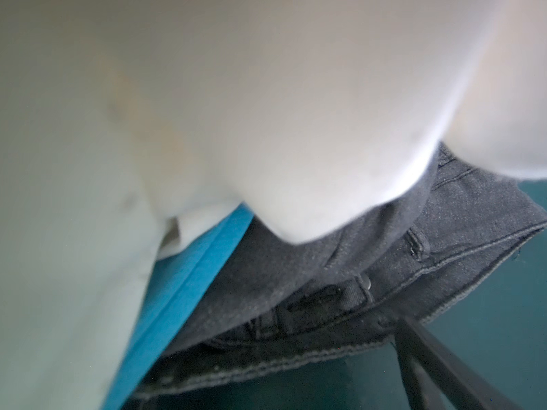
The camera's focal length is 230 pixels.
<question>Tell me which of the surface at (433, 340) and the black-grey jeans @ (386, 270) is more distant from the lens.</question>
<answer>black-grey jeans @ (386, 270)</answer>
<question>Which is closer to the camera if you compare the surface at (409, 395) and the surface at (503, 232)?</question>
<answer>surface at (409, 395)</answer>
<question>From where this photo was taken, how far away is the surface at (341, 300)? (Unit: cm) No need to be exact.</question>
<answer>13</answer>
